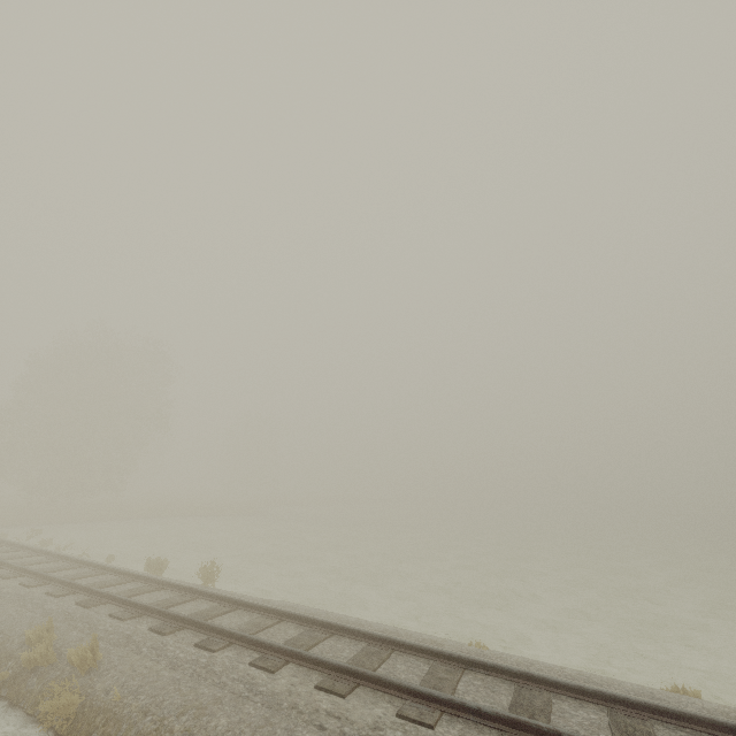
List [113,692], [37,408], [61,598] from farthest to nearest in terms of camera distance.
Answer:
1. [37,408]
2. [61,598]
3. [113,692]

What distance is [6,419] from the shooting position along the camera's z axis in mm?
31031

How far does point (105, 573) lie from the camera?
11703 mm

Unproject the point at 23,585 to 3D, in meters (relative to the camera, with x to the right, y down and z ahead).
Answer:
(-9.50, 6.01, 10.15)

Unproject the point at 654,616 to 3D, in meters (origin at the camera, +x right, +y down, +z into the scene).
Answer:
(11.39, 9.88, 14.61)

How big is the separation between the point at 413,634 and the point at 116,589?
8290 millimetres

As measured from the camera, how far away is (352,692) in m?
5.89

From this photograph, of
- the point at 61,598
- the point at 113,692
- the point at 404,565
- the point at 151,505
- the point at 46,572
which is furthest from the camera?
the point at 151,505

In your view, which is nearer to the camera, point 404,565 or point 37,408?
point 404,565

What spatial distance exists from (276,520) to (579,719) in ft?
111

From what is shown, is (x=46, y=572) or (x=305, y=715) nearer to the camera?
(x=305, y=715)

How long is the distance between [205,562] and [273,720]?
54.4 feet

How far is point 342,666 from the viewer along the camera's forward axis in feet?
20.6

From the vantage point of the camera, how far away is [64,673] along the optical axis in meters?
6.53

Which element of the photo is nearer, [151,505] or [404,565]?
[404,565]

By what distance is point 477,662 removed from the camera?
6.72 meters

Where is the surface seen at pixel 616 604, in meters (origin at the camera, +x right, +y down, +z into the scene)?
(10.85, 10.30, 16.03)

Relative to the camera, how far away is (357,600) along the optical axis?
48.0 ft

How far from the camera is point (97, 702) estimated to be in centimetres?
587
